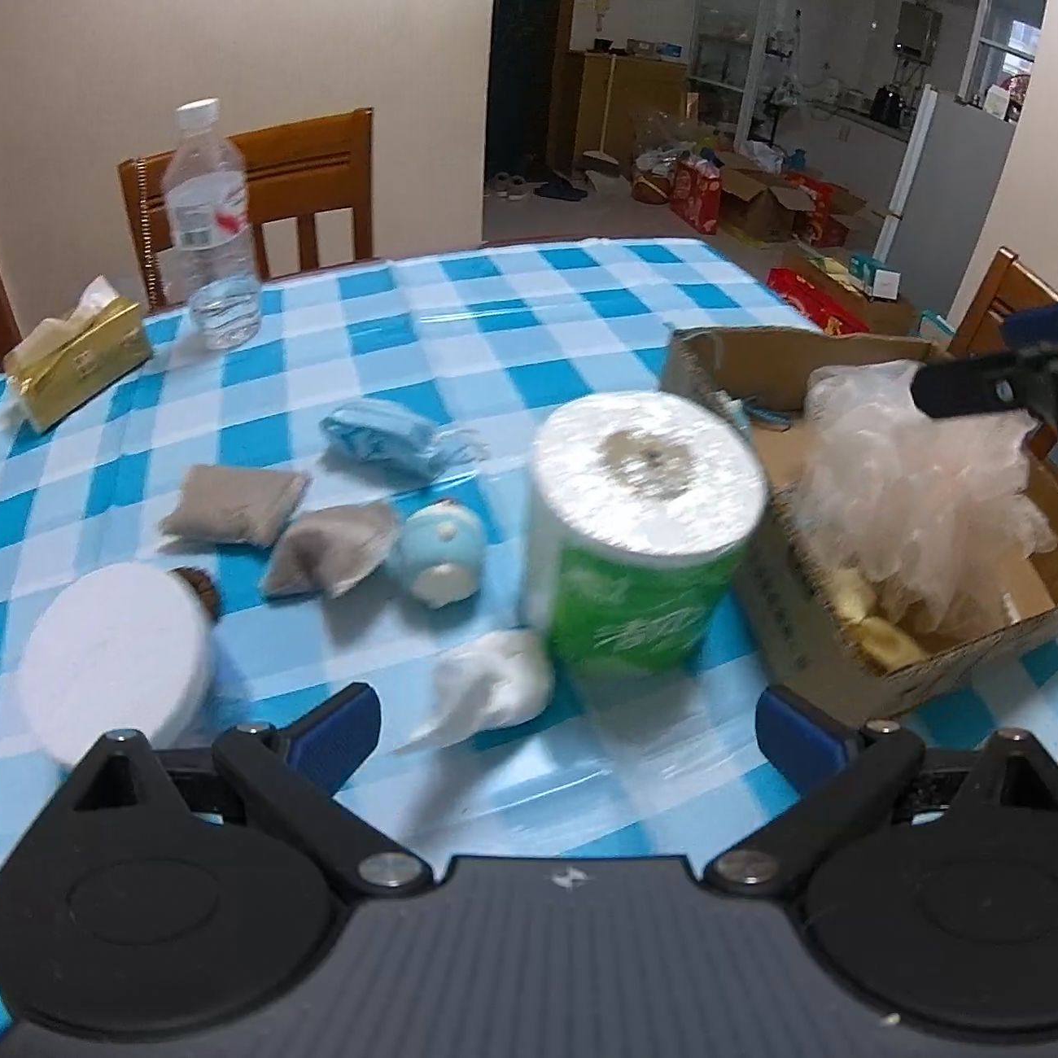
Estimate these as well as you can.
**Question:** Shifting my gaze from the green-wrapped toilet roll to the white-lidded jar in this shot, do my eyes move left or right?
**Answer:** left

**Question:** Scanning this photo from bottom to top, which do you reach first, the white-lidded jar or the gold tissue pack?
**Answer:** the white-lidded jar

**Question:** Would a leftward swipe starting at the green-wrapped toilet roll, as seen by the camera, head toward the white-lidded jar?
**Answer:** yes

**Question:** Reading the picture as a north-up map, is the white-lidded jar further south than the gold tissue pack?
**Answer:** yes

